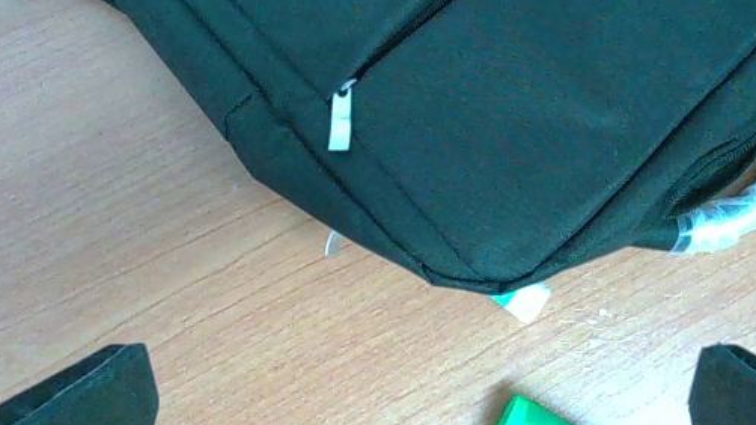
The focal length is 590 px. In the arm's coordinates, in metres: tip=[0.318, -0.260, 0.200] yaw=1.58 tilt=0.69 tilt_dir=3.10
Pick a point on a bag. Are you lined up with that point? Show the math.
Bag: pixel (496, 36)
Spot straight below the gripper: (408, 345)
Error right in the picture: about 0.035 m
Error up in the picture: about 0.124 m
Picture right, in the arm's axes = (cos(yaw), sin(yaw)) = (cos(1.58), sin(1.58)) = (-0.009, 1.000)
Picture up, in the arm's axes = (-sin(yaw), cos(yaw)) = (-1.000, -0.009)
Move = error right * picture right + error up * picture up = 0.035 * (-0.009, 1.000) + 0.124 * (-1.000, -0.009) = (-0.124, 0.034) m
Target = tip + move = (0.318, -0.260) + (-0.124, 0.034) = (0.194, -0.226) m
Distance to move = sqrt((-0.124)^2 + 0.034^2) = 0.129 m
Lined up (within 0.02 m)? 0.129 >= 0.02, so no
